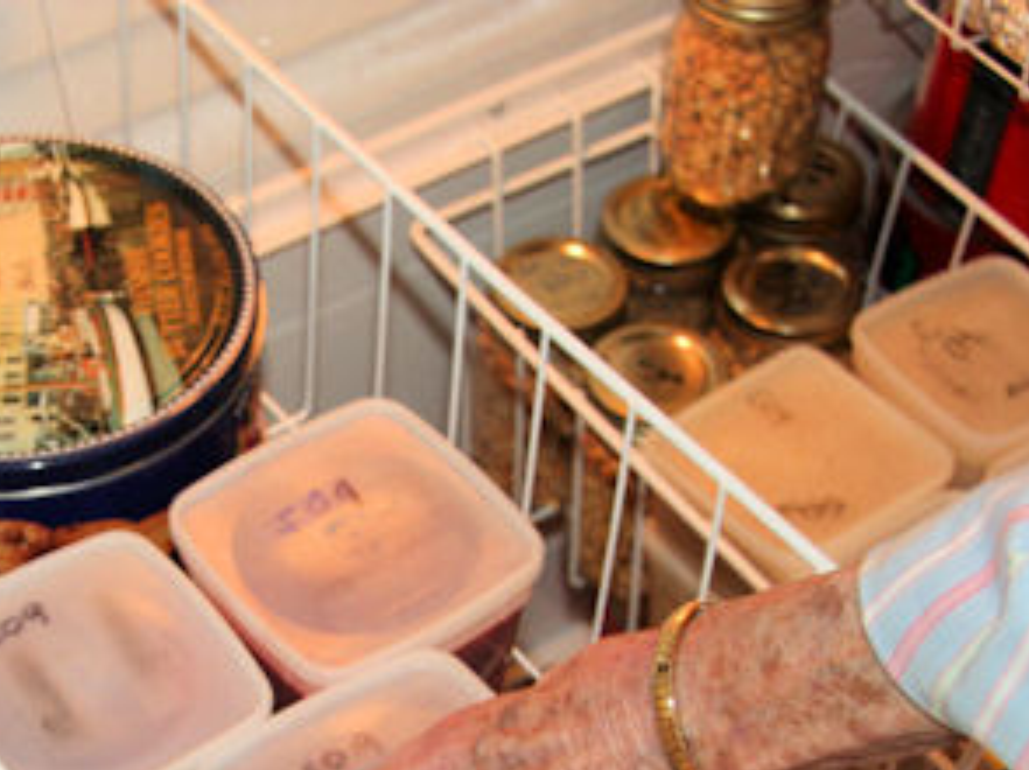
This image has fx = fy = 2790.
Give me the range from the camera to the glass jar with gold lid at (512, 372). Answer in m. Answer in a sentence. In this image, the depth of the glass jar with gold lid at (512, 372) is roughly 1.34 metres.
